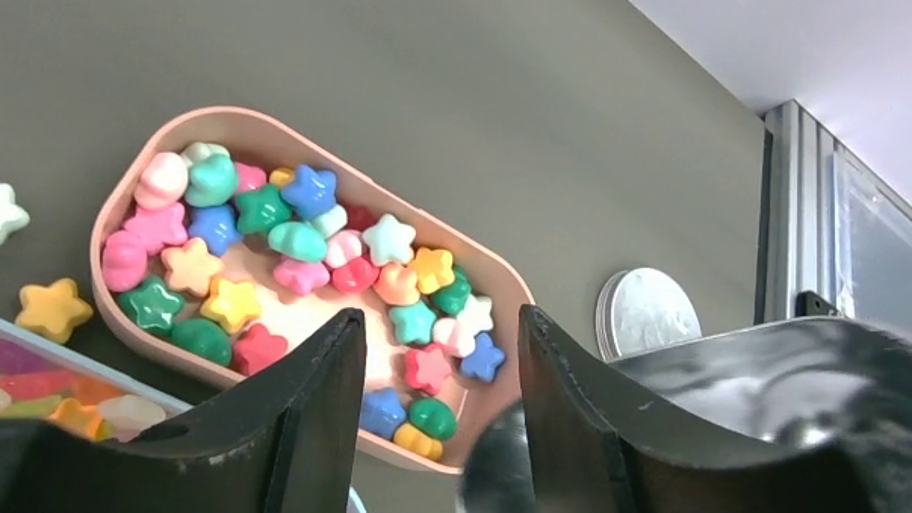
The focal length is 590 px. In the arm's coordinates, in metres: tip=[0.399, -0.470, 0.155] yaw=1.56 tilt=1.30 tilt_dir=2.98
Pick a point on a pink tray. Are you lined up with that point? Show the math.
Pink tray: at (257, 138)
Going straight down, the gripper lands at: (291, 390)
Offset right in the picture ≈ -0.035 m
Offset up in the picture ≈ 0.097 m
Picture right, in the arm's axes = (cos(yaw), sin(yaw)) = (cos(1.56), sin(1.56)) = (0.011, 1.000)
Picture up, in the arm's axes = (-sin(yaw), cos(yaw)) = (-1.000, 0.011)
Move = offset right × picture right + offset up × picture up = -0.035 × (0.011, 1.000) + 0.097 × (-1.000, 0.011) = (-0.097, -0.034) m
New position = tip + move = (0.399, -0.470) + (-0.097, -0.034) = (0.302, -0.504) m
Distance to move = √((-0.097)² + (-0.034)²) = 0.103 m
Lined up (within 0.02 m)? 0.103 ≥ 0.02, so no
